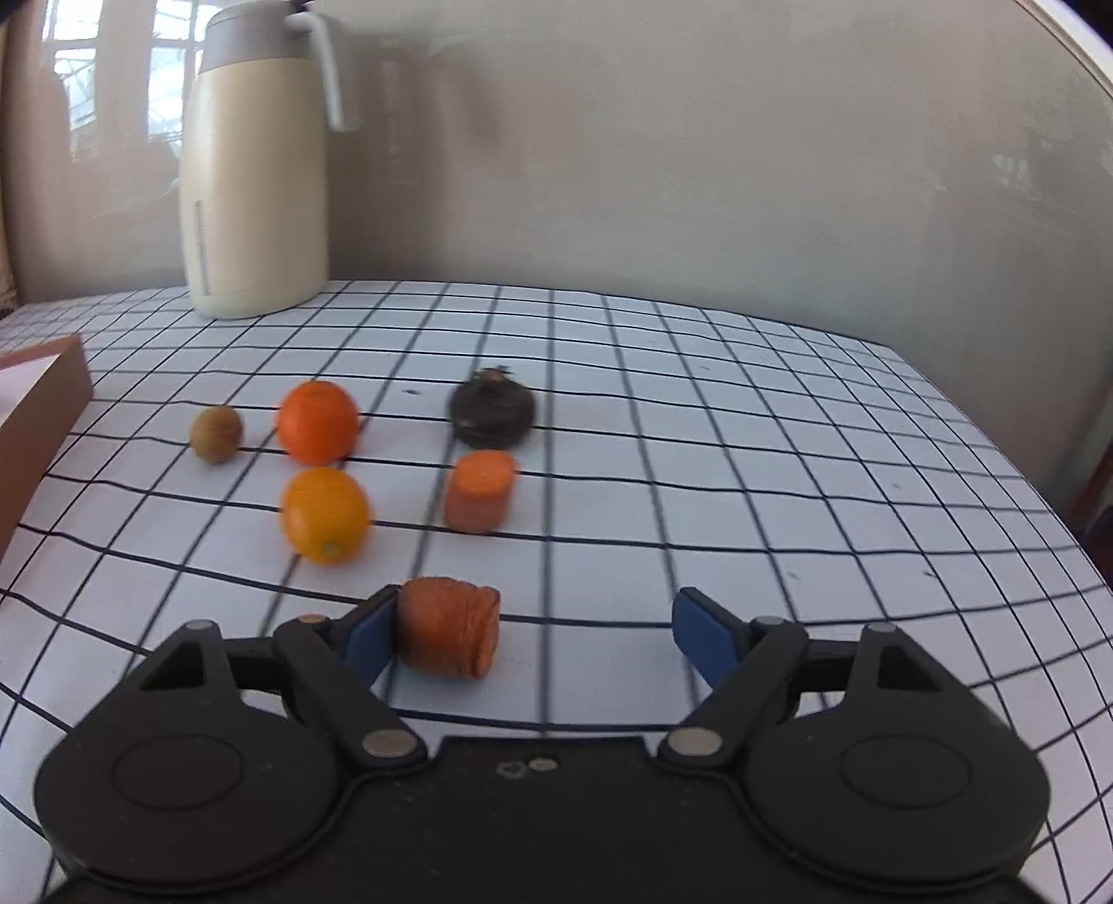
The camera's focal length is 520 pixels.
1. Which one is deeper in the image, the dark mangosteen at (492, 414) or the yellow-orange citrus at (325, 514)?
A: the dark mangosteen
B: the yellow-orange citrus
A
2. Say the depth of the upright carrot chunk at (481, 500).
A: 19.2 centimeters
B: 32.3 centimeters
A
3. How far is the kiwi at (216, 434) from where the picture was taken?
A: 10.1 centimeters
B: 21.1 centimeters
B
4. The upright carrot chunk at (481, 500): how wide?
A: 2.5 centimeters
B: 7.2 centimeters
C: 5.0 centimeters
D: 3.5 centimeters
A
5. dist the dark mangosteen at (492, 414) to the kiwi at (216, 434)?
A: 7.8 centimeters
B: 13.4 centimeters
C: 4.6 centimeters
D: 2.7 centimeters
B
